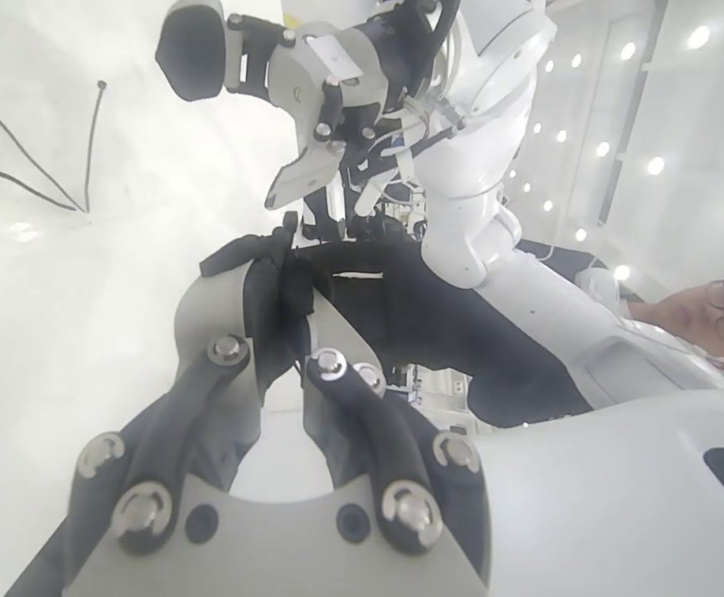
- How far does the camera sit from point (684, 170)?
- Roughly 470 centimeters.
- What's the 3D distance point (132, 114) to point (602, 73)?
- Straight line: 687 centimeters.
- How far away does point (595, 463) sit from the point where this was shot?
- It's roughly 36 centimeters from the lens.
